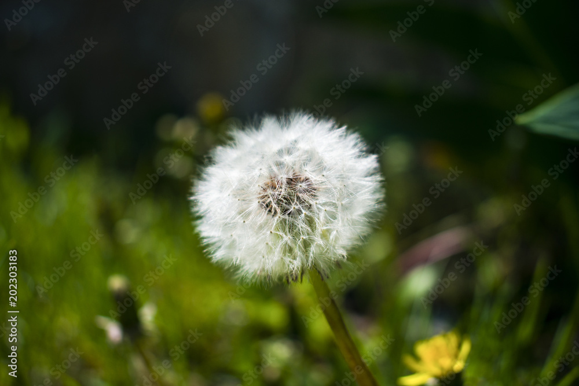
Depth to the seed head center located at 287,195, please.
Around 15 cm.
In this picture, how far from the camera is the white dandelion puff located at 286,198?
Around 15 cm.
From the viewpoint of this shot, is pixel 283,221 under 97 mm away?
No.
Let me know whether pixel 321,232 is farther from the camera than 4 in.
Yes.
